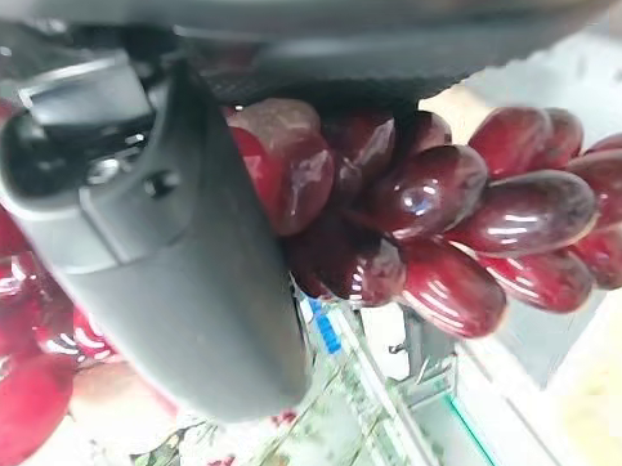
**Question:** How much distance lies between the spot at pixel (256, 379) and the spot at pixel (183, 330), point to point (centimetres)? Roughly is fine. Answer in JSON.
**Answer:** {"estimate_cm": 2}

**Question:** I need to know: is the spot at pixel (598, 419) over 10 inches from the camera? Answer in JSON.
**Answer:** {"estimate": true}

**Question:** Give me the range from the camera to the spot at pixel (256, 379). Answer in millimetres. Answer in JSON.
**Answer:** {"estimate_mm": 75}

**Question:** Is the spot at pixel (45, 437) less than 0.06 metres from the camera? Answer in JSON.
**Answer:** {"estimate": false}

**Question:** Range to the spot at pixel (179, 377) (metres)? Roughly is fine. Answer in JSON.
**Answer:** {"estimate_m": 0.07}

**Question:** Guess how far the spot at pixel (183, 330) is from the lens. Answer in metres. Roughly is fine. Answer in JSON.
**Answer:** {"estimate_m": 0.06}

